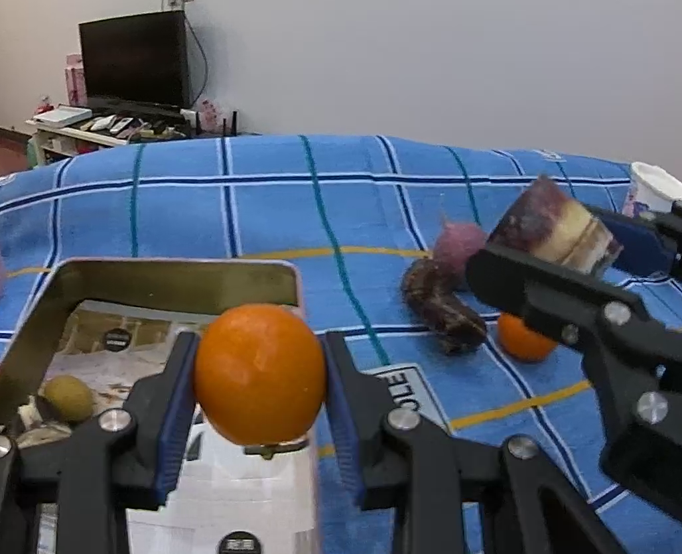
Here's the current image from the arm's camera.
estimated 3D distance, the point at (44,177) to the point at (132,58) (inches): 63.9
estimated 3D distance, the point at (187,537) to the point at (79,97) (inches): 96.0
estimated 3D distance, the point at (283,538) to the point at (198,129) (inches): 61.5
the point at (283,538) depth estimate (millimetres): 148
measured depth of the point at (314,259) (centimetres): 30.4
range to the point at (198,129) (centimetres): 144.4
